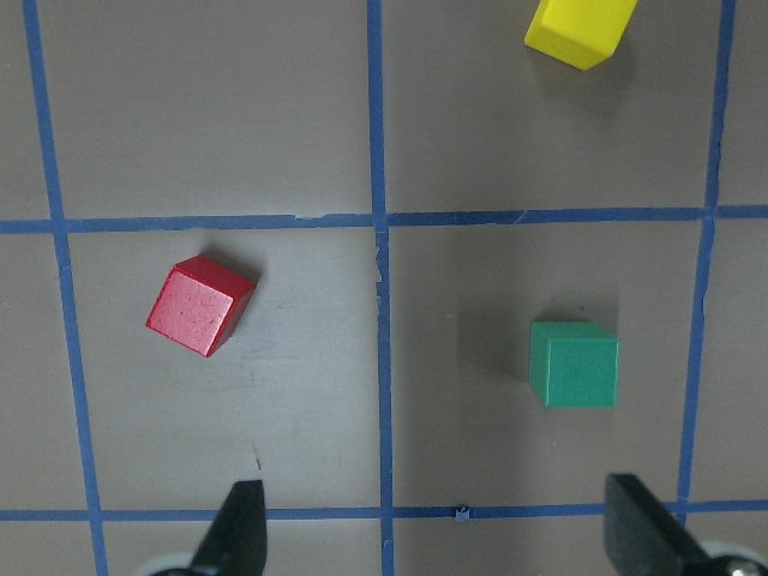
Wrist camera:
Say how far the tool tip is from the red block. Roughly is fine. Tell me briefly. Straight-line range from the fingertips to the red block: 254 mm.
